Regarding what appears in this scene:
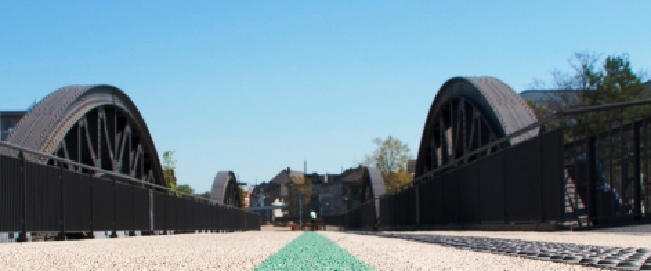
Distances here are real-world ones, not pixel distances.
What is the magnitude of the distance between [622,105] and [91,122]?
775 inches

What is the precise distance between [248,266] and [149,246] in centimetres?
415

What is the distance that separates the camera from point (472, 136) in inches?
1146

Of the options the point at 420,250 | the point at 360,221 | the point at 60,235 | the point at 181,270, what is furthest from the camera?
the point at 360,221

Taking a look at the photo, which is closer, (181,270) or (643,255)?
(181,270)

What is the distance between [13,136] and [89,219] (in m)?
6.89

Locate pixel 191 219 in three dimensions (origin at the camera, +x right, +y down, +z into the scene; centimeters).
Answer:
(-447, 278, 3420)

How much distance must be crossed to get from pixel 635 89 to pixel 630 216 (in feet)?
102

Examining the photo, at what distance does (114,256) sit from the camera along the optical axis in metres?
6.19

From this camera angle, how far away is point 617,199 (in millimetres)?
15615

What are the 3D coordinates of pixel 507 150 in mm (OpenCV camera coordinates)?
(3038, 238, 17201)

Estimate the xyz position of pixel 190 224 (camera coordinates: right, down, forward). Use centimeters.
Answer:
(-444, 291, 3358)

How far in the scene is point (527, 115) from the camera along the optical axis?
25102mm

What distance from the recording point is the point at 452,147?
35168mm

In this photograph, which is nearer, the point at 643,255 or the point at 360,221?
the point at 643,255

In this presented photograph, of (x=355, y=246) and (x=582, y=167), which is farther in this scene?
(x=582, y=167)

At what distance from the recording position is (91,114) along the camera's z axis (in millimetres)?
30071

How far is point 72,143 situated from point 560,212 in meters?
18.5

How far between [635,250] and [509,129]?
59.7 feet

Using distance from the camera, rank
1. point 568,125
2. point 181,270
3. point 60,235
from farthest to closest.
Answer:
point 568,125 → point 60,235 → point 181,270

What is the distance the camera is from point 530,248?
720cm

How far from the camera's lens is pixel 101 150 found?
31.5 metres

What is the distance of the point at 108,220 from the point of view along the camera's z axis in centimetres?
1916
